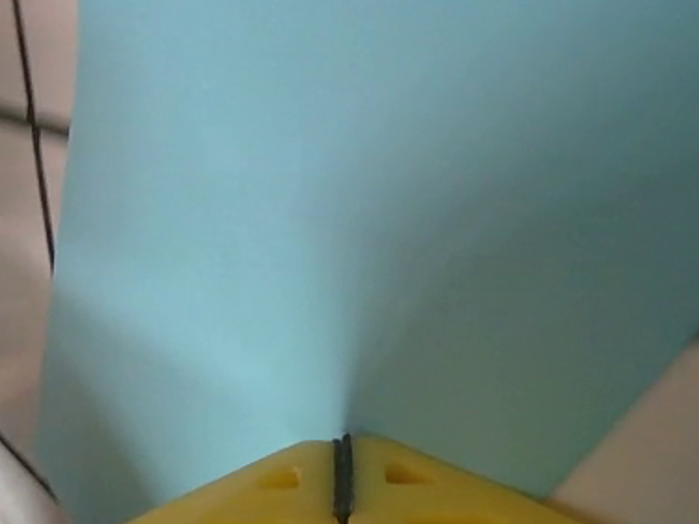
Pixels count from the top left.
Out of the surface at <146, 204> and the surface at <606, 204>, which one is the farther away?
[A] the surface at <146, 204> [B] the surface at <606, 204>

[A]

How big is the depth gap between the surface at <246, 431> and the surface at <683, 276>?
[A] 0.055 m [B] 0.110 m

[A]

Depth estimate for the surface at <120, 140>, please.
[A] 0.120 m [B] 0.042 m [C] 0.025 m [D] 0.071 m

[A]

Which is nearer in depth, the surface at <666, 34> or the surface at <198, 248>?
[A] the surface at <666, 34> [B] the surface at <198, 248>

[A]

